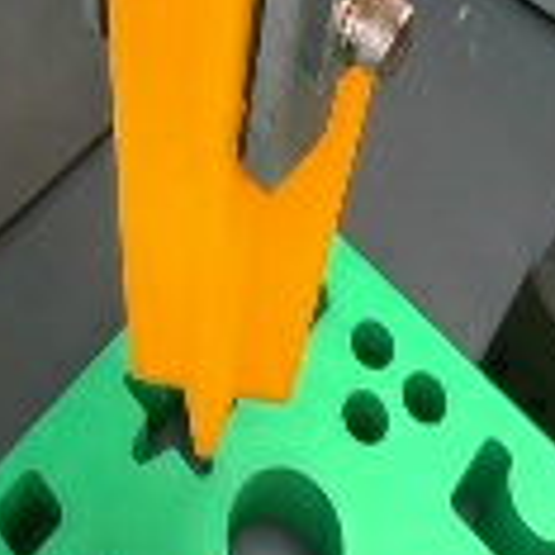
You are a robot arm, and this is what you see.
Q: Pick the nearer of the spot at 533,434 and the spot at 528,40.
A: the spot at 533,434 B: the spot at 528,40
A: A
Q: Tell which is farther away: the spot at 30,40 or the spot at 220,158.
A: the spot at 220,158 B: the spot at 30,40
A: B
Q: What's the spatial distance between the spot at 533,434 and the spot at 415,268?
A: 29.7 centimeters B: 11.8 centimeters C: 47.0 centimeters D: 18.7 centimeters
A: B
